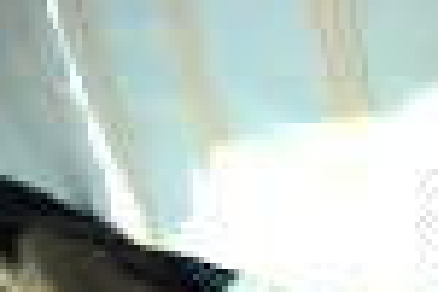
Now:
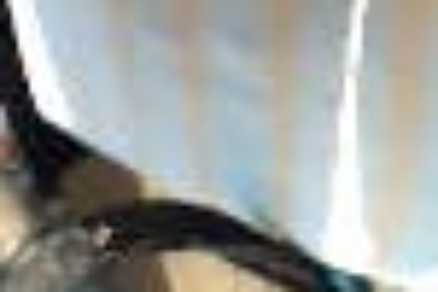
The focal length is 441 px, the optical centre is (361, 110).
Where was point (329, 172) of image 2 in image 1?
[90, 140]
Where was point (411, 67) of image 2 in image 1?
[82, 12]
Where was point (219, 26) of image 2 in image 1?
[2, 33]
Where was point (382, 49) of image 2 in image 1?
[65, 5]
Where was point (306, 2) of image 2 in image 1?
out of view
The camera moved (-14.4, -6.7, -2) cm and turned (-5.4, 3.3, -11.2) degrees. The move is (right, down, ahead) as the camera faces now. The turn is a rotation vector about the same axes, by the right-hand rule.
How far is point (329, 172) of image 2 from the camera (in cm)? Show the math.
Match in image 1: (90, 140)
Lens distortion: too large to triangulate
Estimated depth ≈ 23.1 cm
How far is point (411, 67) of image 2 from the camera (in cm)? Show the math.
Match in image 1: (82, 12)
Lens distortion: too large to triangulate
Estimated depth ≈ 18.3 cm
